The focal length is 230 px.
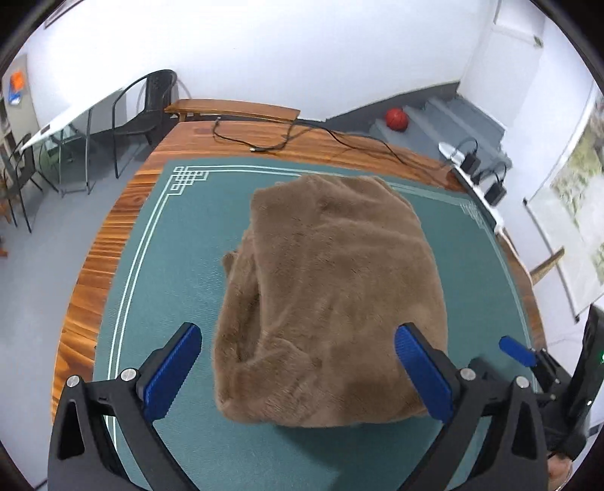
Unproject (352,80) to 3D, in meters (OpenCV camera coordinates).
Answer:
(0.420, -1.368, 1.376)

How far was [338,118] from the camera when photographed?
5.460 feet

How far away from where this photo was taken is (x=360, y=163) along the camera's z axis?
478mm

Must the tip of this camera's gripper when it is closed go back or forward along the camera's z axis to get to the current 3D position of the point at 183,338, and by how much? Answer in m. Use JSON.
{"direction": "back", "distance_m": 0.040}

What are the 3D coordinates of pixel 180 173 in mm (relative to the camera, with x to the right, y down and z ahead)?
(-219, -155, 373)

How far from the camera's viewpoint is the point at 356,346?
0.155m

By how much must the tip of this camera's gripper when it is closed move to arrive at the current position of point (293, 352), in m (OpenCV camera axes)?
(-0.003, 0.027, 0.013)

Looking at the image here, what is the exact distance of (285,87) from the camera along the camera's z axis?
1417 mm

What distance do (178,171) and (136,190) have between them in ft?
0.300

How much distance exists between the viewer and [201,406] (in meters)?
0.186

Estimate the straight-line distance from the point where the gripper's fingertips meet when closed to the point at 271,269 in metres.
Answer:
0.056

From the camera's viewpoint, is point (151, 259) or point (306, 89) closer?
point (151, 259)

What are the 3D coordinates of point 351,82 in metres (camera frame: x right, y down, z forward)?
(0.419, -1.356, 1.394)

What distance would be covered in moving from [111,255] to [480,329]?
589 mm

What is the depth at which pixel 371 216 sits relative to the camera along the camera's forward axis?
0.802 ft

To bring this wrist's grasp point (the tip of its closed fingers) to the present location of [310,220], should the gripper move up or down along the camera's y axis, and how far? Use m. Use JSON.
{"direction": "up", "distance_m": 0.068}

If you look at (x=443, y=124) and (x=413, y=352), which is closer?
(x=413, y=352)

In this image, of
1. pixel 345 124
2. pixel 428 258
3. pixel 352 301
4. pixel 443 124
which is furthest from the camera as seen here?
pixel 345 124

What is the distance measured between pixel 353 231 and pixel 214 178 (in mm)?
282

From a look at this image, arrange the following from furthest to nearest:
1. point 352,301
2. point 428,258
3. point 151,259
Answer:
point 151,259
point 428,258
point 352,301

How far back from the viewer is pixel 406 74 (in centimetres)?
127.9

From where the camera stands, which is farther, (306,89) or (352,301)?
(306,89)

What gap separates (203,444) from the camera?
16.2 cm

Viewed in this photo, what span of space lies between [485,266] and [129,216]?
675mm

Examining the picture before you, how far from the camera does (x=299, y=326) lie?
15.5cm

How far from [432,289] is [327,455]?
201 millimetres

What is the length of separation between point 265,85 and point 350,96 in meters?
0.670
